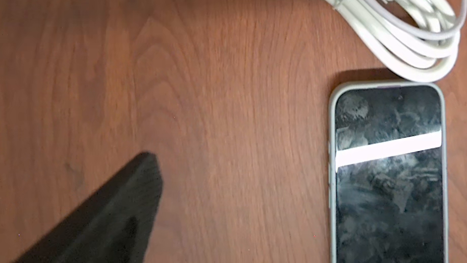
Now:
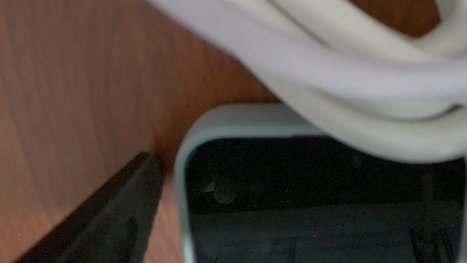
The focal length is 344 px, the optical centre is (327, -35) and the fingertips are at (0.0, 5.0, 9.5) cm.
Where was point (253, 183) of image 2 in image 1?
[361, 109]
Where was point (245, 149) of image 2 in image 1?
[359, 94]
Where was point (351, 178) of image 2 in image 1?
[398, 104]
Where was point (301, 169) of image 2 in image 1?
[380, 102]
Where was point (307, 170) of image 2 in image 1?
[382, 102]
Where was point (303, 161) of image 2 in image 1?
[381, 98]
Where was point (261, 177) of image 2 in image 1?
[364, 106]
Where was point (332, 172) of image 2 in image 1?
[391, 102]
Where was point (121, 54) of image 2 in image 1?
[304, 63]
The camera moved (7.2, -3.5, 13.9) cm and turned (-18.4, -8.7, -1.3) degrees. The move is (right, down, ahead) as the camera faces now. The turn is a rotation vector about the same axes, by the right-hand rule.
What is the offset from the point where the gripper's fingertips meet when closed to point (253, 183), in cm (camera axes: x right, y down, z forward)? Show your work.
Same point in image 1: (361, 109)
Lens distortion: small
Corrected for the turn = (361, 109) rotated by (18.4, 8.7, 1.3) degrees = (409, -6)
Parallax in y = -6 - 183 = -189 px
Pixels from centre = -6 - (-35) = 29 px
Depth = (focal length * move down - pixels from centre * move ahead) / parallax = (344 * (-3.5) - 29 * 13.9) / (-189) = (-1204 - 403.1) / (-189) = -1607.1 / (-189) = 8.5 cm
Right of the camera: about -1.8 cm
Down from the camera: about 5.0 cm
Offset = (right, down, depth) - fingertips = (-1.8, 5.0, 8.5) - (0.0, 5.0, 9.5) = (-1.8, 0.0, -1.0) cm
Would the fingertips close on that exact spot? yes
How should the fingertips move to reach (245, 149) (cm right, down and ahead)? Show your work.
Same point in image 1: (359, 94)
Lens distortion: small
Corrected for the turn = (359, 94) rotated by (18.4, 8.7, 1.3) degrees = (408, -19)
Parallax in y = -19 - 149 = -168 px
Pixels from centre = -19 - (-35) = 16 px
Depth = (focal length * move down - pixels from centre * move ahead) / parallax = (344 * (-3.5) - 16 * 13.9) / (-168) = (-1204 - 222.4) / (-168) = -1426.4 / (-168) = 8.5 cm
Right of the camera: about -2.0 cm
Down from the camera: about 4.2 cm
Offset = (right, down, depth) - fingertips = (-2.0, 4.2, 8.5) - (0.0, 5.0, 9.5) = (-2.0, -0.8, -1.0) cm
Would the fingertips close on that exact spot? maybe
